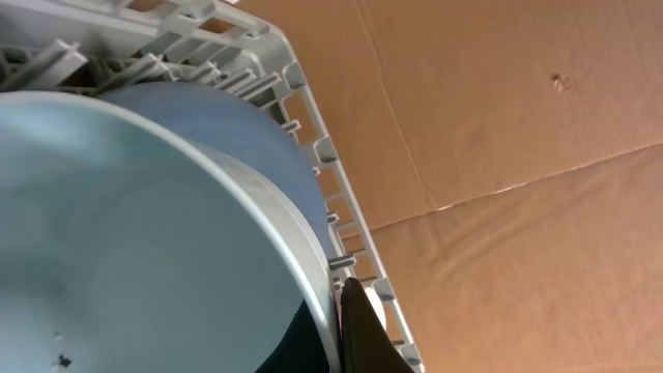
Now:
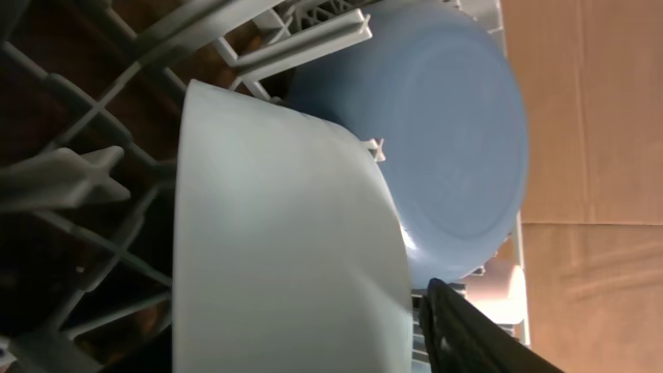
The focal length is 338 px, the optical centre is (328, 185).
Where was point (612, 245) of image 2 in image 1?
[455, 224]
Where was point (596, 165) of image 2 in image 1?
[421, 159]
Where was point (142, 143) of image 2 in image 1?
out of view
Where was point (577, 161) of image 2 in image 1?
[406, 159]
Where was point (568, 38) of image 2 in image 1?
[365, 52]
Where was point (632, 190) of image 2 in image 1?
[454, 173]
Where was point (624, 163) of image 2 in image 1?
[441, 152]
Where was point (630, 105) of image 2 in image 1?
[429, 101]
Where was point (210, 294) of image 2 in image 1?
moved
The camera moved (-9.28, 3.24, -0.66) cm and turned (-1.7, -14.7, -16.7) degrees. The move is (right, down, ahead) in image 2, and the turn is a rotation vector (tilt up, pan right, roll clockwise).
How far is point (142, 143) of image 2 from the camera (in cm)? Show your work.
Same point in image 1: out of view, so can't triangulate
Depth ≈ 15.3 cm
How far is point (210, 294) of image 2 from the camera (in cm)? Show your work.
Same point in image 1: it moved, so can't triangulate
Depth ≈ 5.7 cm
